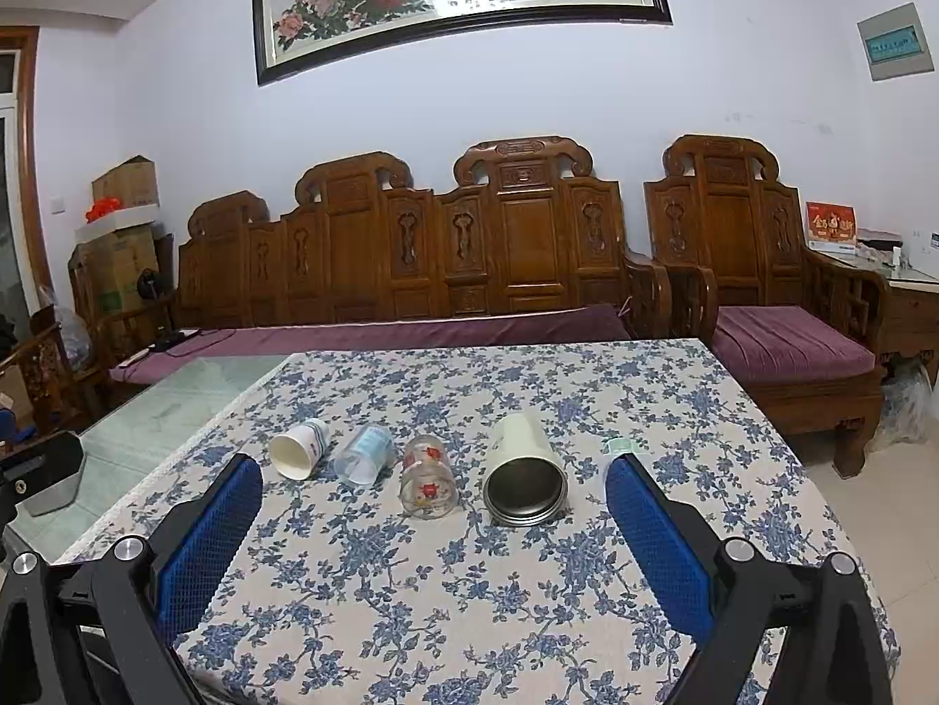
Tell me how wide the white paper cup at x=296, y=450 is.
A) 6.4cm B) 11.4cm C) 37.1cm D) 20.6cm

A) 6.4cm

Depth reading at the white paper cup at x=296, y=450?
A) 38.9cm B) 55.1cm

B) 55.1cm

